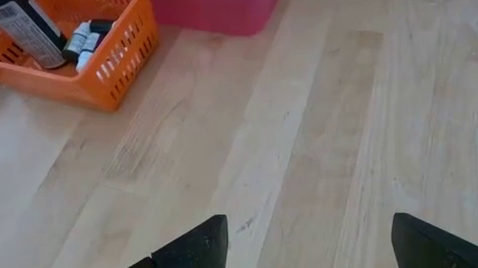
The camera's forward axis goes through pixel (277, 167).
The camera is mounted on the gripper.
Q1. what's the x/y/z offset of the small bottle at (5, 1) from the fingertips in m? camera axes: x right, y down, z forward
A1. (-0.220, -0.147, 0.142)

